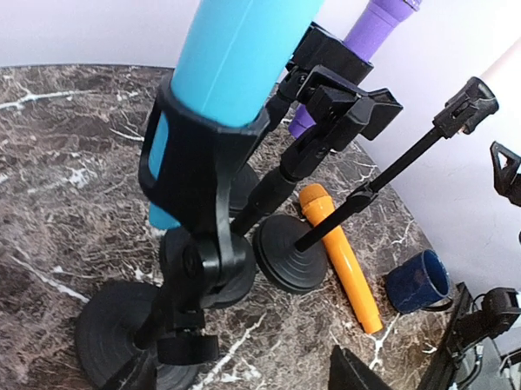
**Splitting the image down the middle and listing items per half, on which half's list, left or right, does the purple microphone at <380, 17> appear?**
Right

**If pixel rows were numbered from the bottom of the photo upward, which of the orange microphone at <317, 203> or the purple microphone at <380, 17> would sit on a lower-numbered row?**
The orange microphone

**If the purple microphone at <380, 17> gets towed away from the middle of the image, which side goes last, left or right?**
Left

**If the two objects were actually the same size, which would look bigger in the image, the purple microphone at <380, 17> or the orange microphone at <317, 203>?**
The purple microphone

